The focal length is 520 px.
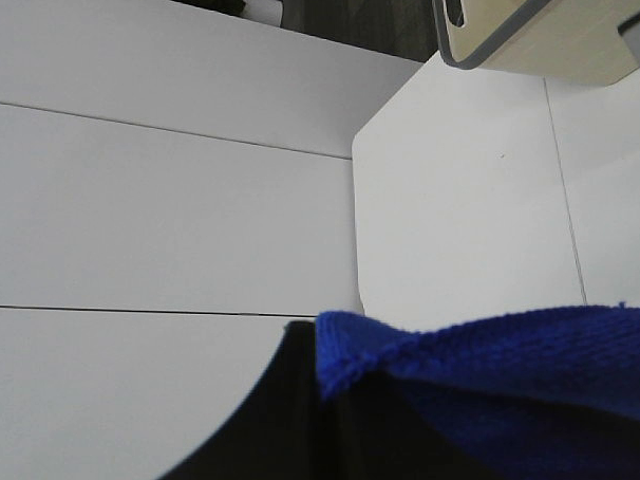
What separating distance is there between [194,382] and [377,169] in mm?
594

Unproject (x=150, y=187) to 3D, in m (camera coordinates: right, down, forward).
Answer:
(-0.356, -0.110, 1.091)

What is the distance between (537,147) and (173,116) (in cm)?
77.5

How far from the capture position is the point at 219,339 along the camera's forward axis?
105.9 centimetres

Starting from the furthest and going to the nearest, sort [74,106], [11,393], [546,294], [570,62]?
[74,106] > [11,393] > [546,294] > [570,62]

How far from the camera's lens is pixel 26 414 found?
89.7cm

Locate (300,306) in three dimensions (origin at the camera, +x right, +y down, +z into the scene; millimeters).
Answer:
(-43, 145, 1149)

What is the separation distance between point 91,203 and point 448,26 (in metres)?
0.763

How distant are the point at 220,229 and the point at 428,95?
512 mm

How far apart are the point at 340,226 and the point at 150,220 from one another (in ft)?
1.432

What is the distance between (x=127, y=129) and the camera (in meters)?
1.107

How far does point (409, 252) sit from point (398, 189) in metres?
0.139

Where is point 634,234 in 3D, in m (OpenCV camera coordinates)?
(0.352, -0.007, 0.593)

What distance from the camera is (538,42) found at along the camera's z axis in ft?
1.731

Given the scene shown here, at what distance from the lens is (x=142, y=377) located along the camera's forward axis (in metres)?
0.985

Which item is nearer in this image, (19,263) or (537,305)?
(537,305)

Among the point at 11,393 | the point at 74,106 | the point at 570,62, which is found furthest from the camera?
the point at 74,106

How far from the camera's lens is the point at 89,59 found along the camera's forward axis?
1116 mm

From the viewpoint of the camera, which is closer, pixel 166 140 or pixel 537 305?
pixel 537 305

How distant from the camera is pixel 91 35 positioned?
1.134 meters

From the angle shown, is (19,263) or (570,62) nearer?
(570,62)

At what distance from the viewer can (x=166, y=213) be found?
1.088 m

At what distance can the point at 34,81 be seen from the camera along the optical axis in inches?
41.57
